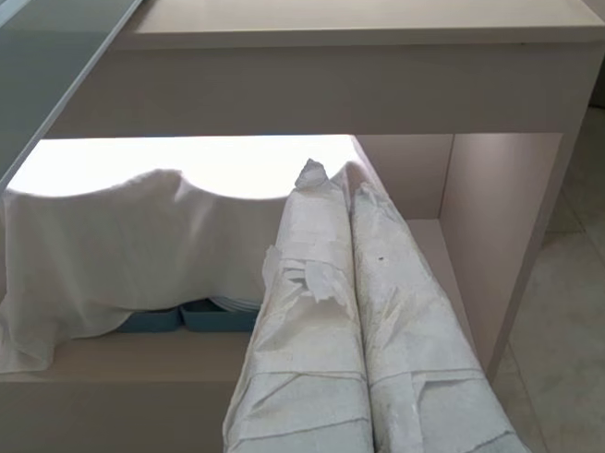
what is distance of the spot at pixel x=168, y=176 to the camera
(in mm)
773 mm
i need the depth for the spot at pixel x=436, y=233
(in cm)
107.9 cm
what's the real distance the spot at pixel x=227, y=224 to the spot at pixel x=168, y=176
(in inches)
3.9 in
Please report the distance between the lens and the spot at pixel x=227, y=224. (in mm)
765 mm
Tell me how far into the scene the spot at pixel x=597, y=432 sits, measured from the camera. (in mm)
1214 mm
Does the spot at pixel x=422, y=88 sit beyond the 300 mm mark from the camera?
Yes
